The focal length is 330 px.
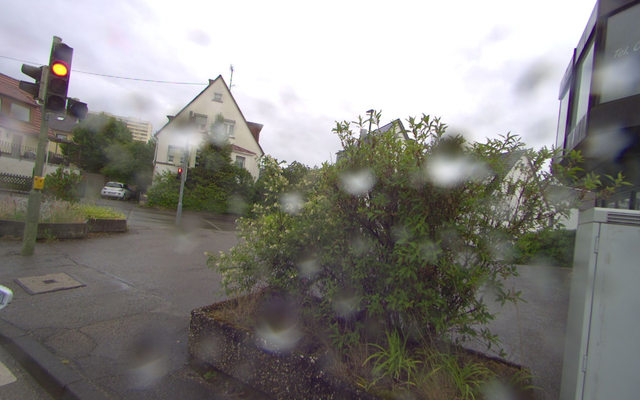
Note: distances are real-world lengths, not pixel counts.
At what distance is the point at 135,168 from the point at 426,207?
32.1 m

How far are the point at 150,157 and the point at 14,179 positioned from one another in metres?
9.32

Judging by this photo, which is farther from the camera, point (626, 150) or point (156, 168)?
point (156, 168)

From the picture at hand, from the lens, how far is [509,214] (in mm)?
2471

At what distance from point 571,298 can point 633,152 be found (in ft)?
12.0

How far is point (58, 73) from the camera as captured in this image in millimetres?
5320

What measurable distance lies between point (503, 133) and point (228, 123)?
27672mm

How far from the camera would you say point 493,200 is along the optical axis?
214 centimetres

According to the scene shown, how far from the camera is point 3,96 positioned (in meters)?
26.1

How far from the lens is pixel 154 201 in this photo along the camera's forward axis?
23.2m

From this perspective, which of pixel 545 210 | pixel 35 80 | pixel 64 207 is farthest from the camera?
pixel 64 207

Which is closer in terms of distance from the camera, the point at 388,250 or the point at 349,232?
the point at 388,250

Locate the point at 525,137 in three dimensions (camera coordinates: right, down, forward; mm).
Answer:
(1540, -521, 2487)

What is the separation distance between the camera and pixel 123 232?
28.5 ft

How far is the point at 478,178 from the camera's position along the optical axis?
184 centimetres

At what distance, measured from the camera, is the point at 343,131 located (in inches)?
98.7

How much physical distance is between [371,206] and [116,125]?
43.6 metres

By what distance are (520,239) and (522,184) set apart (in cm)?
46

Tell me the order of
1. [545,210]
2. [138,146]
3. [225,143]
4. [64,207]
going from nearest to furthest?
[545,210], [64,207], [225,143], [138,146]

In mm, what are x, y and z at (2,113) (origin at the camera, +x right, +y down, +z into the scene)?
(-25475, -7316, 26310)

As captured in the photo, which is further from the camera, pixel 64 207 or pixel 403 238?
pixel 64 207

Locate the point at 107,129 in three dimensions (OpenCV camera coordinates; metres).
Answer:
(-23.99, -8.60, 36.92)

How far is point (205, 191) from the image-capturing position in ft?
79.3
